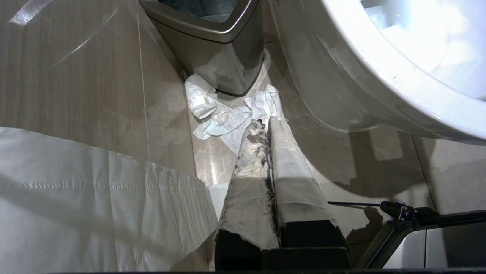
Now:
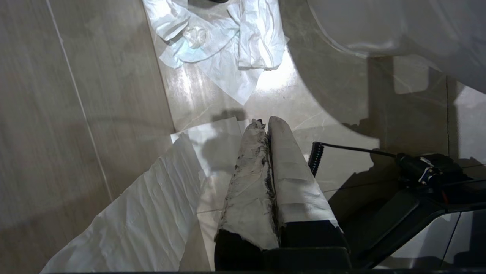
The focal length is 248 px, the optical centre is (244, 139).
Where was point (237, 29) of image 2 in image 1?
[250, 113]
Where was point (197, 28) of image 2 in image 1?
[222, 111]
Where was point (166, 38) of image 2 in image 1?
[200, 117]
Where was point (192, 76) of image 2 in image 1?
[215, 145]
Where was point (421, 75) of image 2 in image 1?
[394, 145]
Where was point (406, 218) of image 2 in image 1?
[385, 243]
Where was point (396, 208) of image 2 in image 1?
[379, 238]
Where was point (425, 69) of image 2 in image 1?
[396, 141]
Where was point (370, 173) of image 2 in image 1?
[367, 229]
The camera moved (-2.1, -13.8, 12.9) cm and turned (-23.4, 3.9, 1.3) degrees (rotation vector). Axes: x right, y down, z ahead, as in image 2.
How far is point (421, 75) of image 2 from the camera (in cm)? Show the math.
Match in image 1: (394, 145)
Lens distortion: small
With the camera's turn undone = (394, 145) rotated by (23.4, -3.9, -1.3) degrees = (381, 37)
Parallax in x = 381 - 421 = -40 px
Pixels from centre = 381 - 244 = 137 px
Depth = (focal length × move right - pixels from centre × move ahead) / parallax = (248 × (-2.1) - 137 × 12.9) / (-40) = (-520.8 - 1767.3) / (-40) = -2288.1 / (-40) = 57.2 cm
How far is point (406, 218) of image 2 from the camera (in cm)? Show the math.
Match in image 1: (385, 243)
Lens distortion: small
With the camera's turn undone = (385, 243) rotated by (23.4, -3.9, -1.3) degrees = (355, 132)
Parallax in y = 132 - 218 = -86 px
Pixels from centre = 132 - 139 = -7 px
Depth = (focal length × move down - pixels from centre × move ahead) / parallax = (248 × (-13.8) - (-7) × 12.9) / (-86) = (-3422.4 - (-90.3)) / (-86) = -3332.1 / (-86) = 38.7 cm
